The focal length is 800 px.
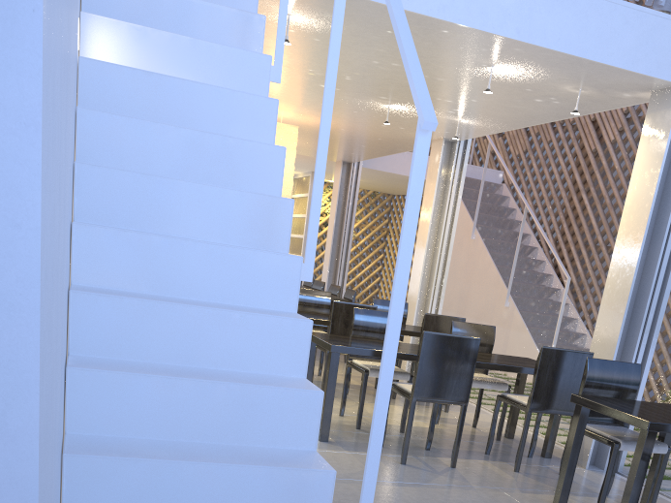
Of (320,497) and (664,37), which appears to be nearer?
(320,497)

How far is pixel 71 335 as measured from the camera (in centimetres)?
121

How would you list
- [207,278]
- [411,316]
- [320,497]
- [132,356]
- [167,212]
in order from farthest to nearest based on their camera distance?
[411,316] > [167,212] > [207,278] > [132,356] > [320,497]

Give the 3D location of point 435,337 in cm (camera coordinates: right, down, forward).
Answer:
(30, 25, 246)

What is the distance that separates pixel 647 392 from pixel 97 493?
15.0ft

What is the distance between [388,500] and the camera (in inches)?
79.6

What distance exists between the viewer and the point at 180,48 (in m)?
1.80

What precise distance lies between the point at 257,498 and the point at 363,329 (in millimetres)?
2069

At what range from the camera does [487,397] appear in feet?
13.8

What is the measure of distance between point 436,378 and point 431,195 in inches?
87.8

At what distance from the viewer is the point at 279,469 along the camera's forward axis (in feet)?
3.52

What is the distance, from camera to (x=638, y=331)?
2.79 m

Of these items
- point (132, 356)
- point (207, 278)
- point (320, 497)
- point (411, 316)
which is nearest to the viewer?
point (320, 497)

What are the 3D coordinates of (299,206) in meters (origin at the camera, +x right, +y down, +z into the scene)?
(-0.32, -0.36, 7.88)

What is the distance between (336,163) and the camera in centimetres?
647

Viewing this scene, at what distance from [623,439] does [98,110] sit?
5.01 feet

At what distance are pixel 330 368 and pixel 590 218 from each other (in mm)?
3674

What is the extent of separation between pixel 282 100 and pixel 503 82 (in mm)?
1391

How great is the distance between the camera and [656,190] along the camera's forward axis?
277 cm

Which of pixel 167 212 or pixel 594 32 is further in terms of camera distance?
pixel 594 32

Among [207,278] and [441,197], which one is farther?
[441,197]

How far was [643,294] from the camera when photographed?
9.25 ft

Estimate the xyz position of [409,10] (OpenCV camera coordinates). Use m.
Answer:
(0.20, -0.60, 2.52)
